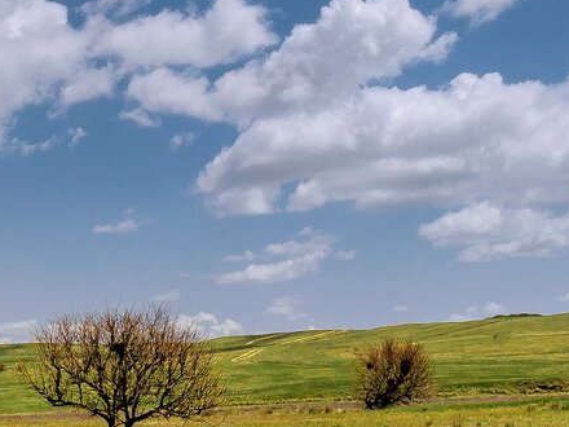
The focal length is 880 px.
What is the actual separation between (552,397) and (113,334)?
40.0 m

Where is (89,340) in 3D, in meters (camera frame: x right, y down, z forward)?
(-8.80, 5.78, 40.73)

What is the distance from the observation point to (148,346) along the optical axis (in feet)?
135

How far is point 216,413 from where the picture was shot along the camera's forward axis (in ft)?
242

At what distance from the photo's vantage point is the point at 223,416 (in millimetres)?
70335

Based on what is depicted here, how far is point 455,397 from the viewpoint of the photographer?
77552 millimetres

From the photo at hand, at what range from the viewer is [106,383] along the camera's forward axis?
1616 inches

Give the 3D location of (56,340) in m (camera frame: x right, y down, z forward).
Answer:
(-10.39, 5.81, 41.02)

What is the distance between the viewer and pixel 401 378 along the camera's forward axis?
70.2m

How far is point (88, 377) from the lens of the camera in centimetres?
4099

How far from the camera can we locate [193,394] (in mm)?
44414

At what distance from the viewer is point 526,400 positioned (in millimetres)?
65843

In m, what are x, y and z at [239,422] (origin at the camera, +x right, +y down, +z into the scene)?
(-2.94, 14.02, 60.47)
